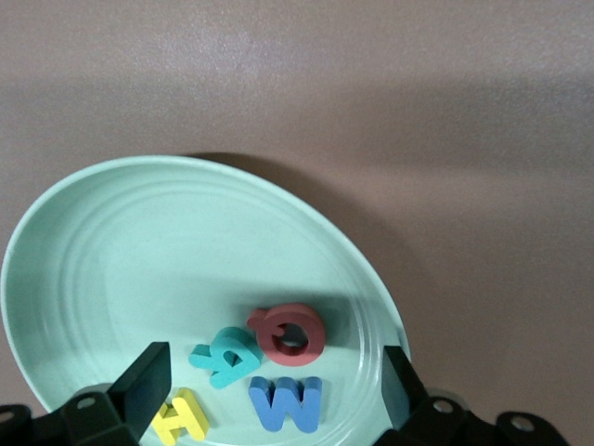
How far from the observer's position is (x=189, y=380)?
20.2cm

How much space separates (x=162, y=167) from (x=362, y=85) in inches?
3.40

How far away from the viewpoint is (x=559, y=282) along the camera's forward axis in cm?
15.5

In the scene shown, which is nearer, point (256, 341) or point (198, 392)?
point (256, 341)

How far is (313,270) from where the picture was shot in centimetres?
16.5

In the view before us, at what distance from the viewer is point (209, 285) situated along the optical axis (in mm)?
178

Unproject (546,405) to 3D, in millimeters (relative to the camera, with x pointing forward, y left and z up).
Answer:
(178, -123, -89)

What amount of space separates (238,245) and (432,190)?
0.088m

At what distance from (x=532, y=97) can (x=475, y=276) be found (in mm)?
76

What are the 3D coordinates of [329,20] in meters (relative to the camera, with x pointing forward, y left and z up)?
(0.133, -0.011, 0.077)

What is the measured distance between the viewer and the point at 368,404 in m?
0.176

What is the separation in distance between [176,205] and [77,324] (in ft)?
0.324

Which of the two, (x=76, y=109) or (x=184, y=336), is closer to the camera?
(x=76, y=109)

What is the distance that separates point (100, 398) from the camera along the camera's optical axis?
10.7 cm

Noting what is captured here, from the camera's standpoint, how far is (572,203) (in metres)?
0.143

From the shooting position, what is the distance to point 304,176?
15.5 cm

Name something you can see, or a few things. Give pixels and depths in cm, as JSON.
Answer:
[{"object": "mint plate", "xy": [111, 269], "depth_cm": 18.4}]

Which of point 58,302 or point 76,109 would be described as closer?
point 76,109
